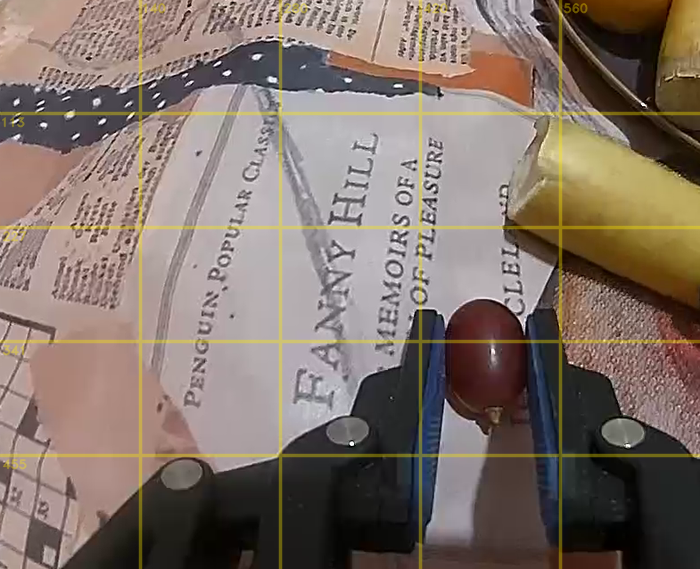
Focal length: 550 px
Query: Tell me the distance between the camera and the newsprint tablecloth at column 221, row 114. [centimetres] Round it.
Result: 16
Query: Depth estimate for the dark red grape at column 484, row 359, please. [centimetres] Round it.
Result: 11
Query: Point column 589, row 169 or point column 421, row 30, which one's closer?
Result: point column 589, row 169
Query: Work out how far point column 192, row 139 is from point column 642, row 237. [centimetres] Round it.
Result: 13
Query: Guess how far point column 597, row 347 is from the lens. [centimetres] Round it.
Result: 14
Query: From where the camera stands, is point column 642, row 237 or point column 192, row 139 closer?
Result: point column 642, row 237
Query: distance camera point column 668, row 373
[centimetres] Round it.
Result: 13
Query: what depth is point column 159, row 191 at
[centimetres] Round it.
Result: 15
